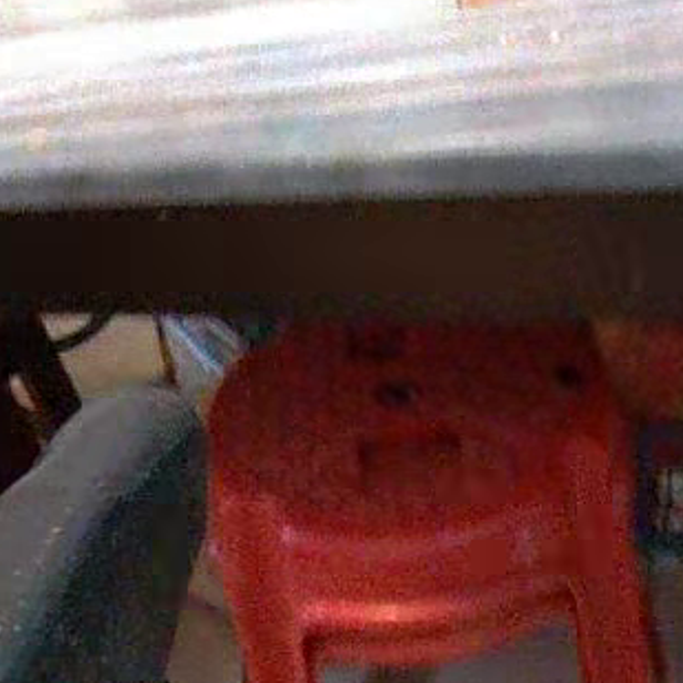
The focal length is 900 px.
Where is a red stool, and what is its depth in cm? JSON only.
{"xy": [436, 533], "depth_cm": 53.8}
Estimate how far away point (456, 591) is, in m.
0.55
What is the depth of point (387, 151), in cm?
30.8
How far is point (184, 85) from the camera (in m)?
0.40
